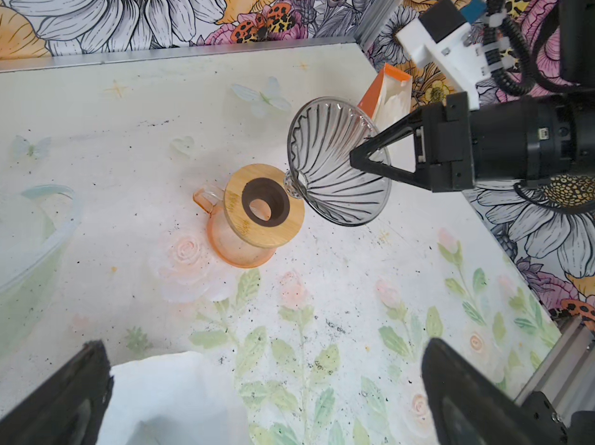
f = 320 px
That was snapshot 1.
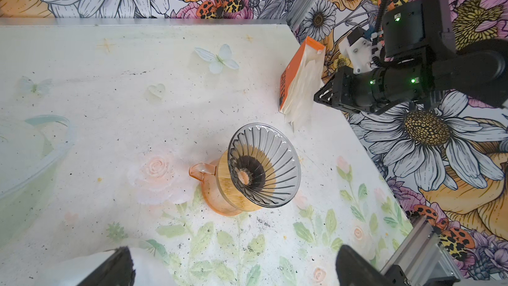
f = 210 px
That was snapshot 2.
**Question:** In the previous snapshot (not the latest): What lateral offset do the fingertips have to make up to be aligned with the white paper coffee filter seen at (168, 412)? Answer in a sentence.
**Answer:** Centering the tool tip on the white paper coffee filter seen at (168, 412) calls for a sideways translation of 7.1 cm to the left.

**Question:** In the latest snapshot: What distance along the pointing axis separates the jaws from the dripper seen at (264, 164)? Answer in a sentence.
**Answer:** Along the tool axis, the dripper seen at (264, 164) sits beyond the tool tip by 21.8 cm.

